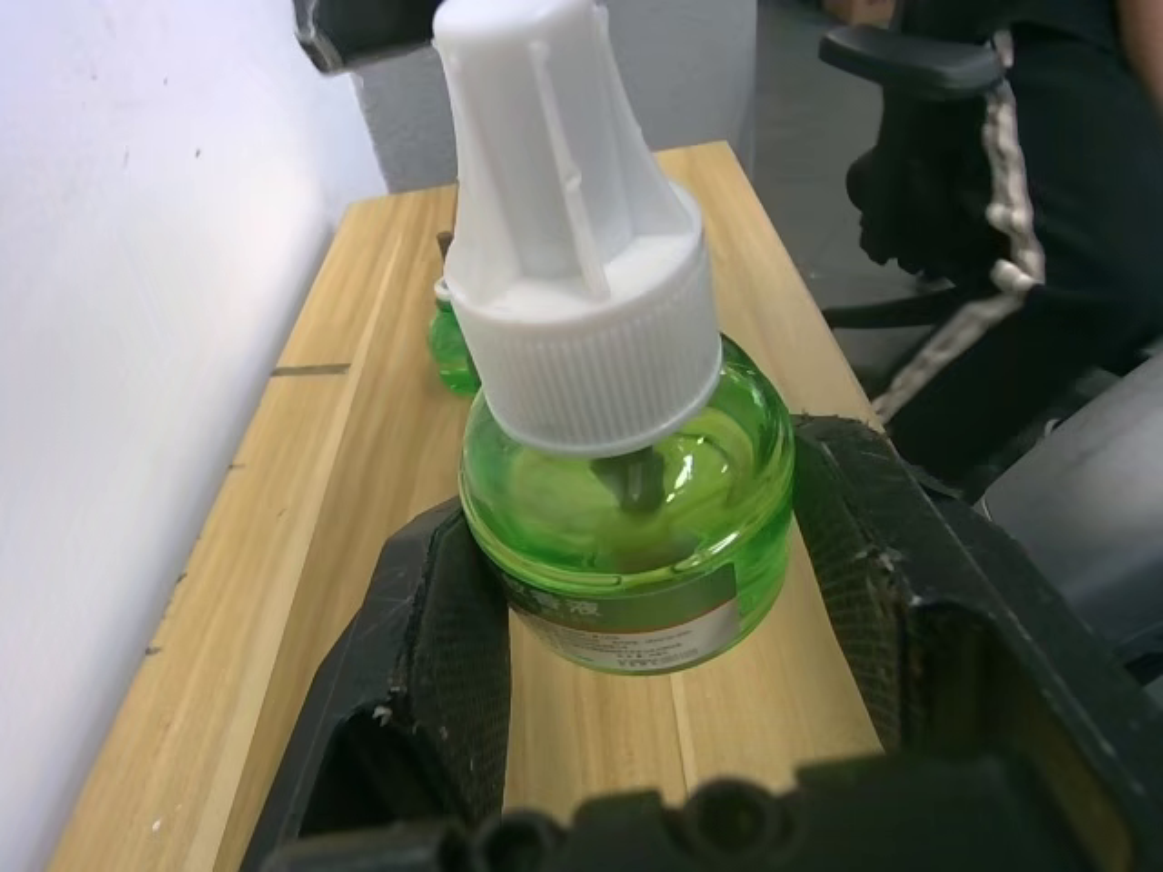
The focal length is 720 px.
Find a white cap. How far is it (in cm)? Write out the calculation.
Pixel: (578, 264)
Opposite edges: (455, 238), (696, 205)
Span in pixels = sqrt((696 - 455)^2 + (238 - 205)^2) = 243 px
Real span: about 2.3 cm
Distance from the camera = focal length * real span / span in pixels = 720 * 2.3 / 243 = 6.8 cm
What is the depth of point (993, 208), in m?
0.801
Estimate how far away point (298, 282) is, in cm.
47.9
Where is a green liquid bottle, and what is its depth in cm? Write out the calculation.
Pixel: (644, 558)
Opposite edges: (488, 554), (790, 482)
Span in pixels = sqrt((790 - 488)^2 + (554 - 482)^2) = 310 px
Real span: about 3.5 cm
Distance from the camera = focal length * real span / span in pixels = 720 * 3.5 / 310 = 8.1 cm
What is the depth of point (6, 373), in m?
0.250
